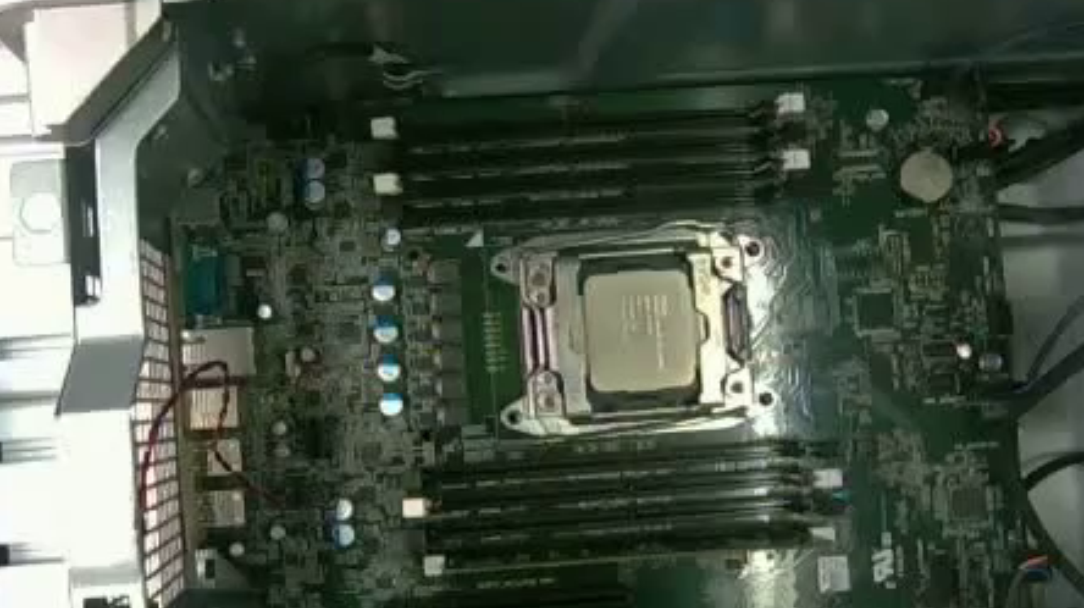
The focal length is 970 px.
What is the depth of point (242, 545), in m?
0.347
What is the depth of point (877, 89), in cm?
36.5
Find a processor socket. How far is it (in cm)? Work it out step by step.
Pixel: (633, 316)
Endpoints: (522, 335), (749, 323)
Apparent span = sqrt((749 - 522)^2 + (335 - 323)^2) = 227 px
Real span: about 8.4 cm
Depth = focal length * real span / apparent span = 970 * 8.4 / 227 = 35.9 cm
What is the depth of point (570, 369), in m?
0.352
